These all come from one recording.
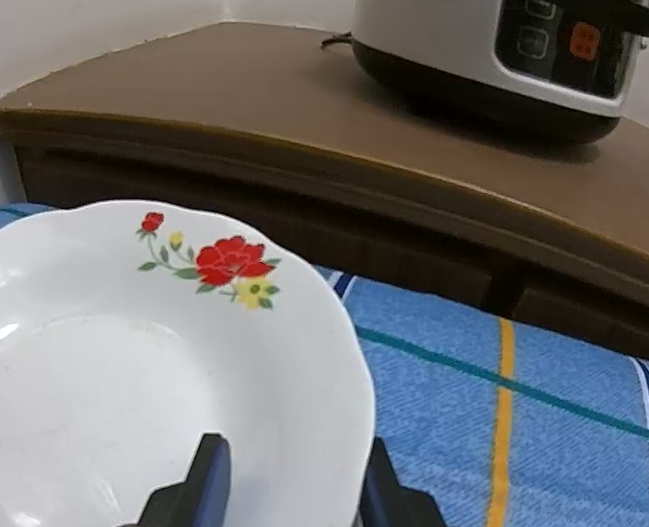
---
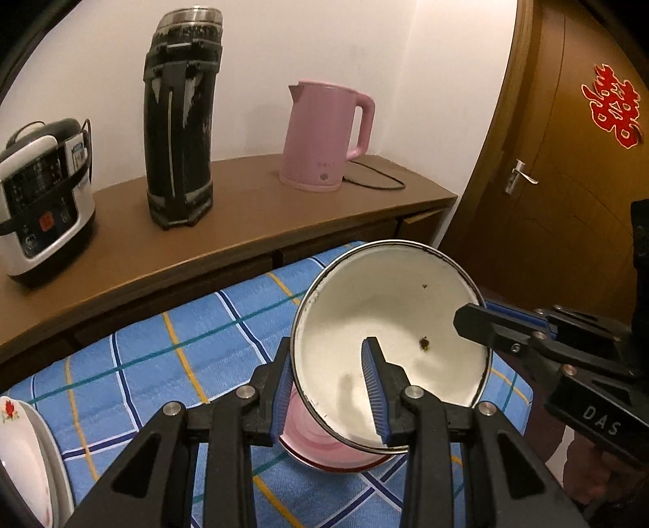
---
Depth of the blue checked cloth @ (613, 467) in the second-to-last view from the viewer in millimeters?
I'd say 150 millimeters.
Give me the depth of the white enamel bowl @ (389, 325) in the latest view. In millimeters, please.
Roughly 155 millimeters from the viewpoint.
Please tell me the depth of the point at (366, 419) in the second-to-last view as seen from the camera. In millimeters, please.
Estimated at 110 millimeters.
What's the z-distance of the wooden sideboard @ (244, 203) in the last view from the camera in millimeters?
402 millimeters from the camera.
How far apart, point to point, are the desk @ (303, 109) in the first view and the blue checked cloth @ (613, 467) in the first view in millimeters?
My estimate is 247 millimeters.
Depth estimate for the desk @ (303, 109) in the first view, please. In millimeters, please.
278 millimeters, roughly.
